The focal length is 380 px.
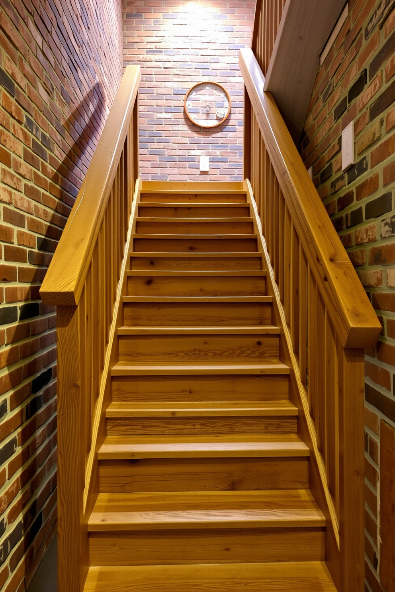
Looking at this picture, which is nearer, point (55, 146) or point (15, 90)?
point (15, 90)

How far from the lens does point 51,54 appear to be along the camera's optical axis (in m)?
1.64

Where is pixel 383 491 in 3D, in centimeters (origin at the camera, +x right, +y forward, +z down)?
(54, 109, 56)

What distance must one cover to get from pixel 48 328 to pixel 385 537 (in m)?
1.35

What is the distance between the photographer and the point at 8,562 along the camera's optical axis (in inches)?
44.1

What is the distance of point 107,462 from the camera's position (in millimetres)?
1357

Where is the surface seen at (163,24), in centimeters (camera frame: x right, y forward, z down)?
(-38, 416, -300)

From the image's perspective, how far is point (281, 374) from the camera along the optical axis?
1.61m

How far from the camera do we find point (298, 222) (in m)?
1.39

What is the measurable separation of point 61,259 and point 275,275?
1189 mm

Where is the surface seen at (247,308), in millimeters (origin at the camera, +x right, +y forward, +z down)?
(256, 1931, 66)

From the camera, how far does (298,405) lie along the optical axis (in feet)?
4.90

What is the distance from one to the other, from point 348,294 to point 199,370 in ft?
2.43

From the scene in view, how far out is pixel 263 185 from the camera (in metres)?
2.28

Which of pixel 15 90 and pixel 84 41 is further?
pixel 84 41

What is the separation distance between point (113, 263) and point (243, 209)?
117 centimetres

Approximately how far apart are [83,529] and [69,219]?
959mm

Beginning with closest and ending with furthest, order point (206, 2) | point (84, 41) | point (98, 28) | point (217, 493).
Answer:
point (217, 493)
point (84, 41)
point (98, 28)
point (206, 2)

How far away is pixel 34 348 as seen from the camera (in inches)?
54.0

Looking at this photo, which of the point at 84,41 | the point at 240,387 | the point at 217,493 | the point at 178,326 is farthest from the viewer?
the point at 84,41

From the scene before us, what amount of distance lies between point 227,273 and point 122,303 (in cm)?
58

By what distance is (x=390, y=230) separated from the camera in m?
1.06

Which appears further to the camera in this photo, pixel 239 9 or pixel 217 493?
pixel 239 9
